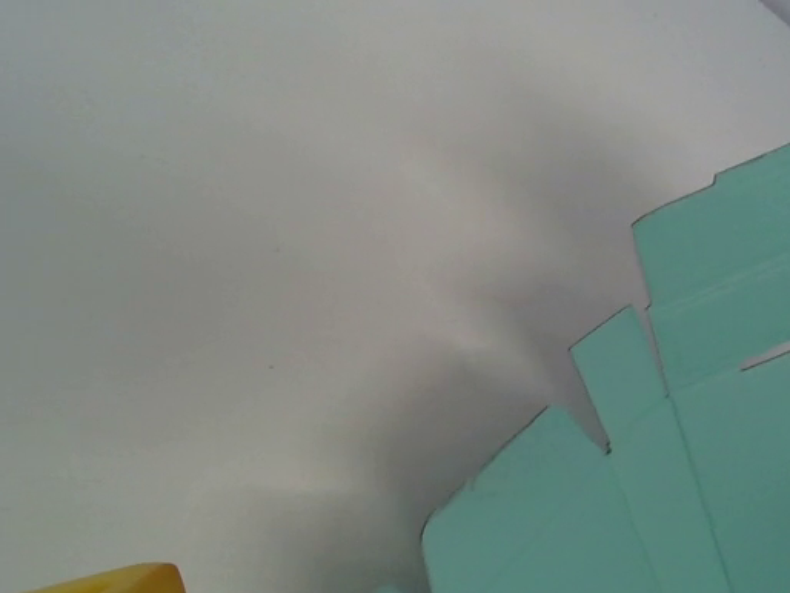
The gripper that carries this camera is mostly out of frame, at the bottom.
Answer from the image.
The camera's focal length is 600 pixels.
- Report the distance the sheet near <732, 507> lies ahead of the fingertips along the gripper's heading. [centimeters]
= 15.0
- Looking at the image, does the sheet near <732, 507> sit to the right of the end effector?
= Yes.
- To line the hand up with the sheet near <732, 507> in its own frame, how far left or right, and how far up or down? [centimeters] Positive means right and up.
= 11.0, -10.5
